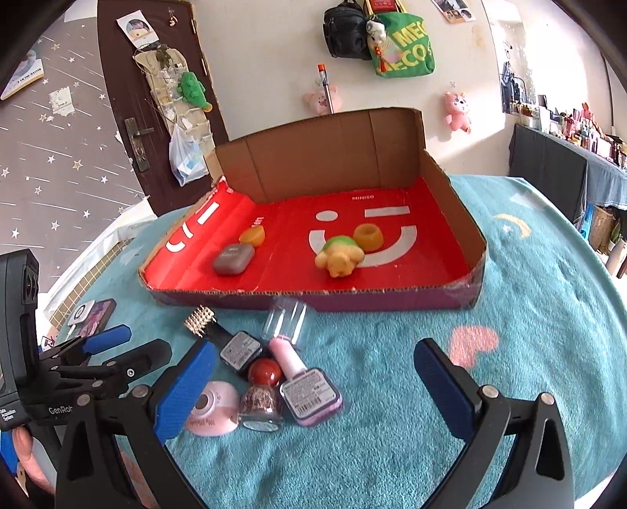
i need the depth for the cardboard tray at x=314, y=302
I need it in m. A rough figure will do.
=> Around 0.20 metres
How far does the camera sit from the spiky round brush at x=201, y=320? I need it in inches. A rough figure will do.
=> Around 9 inches
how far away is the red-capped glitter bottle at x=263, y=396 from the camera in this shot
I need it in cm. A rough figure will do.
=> Around 14 centimetres
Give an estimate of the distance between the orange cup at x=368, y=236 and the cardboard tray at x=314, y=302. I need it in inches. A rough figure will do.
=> Around 4 inches
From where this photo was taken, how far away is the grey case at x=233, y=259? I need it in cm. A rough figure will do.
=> Around 28 centimetres
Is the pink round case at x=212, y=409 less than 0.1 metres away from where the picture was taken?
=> No
